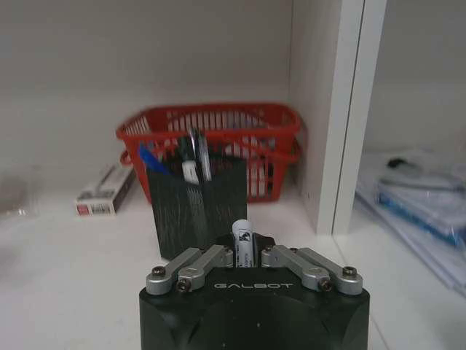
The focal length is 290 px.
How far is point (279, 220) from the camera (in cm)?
37.0
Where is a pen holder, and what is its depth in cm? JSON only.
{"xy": [193, 214], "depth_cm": 25.5}
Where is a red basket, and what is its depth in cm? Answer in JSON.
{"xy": [256, 133], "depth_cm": 34.3}
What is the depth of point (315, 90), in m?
0.33
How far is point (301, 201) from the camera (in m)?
0.41
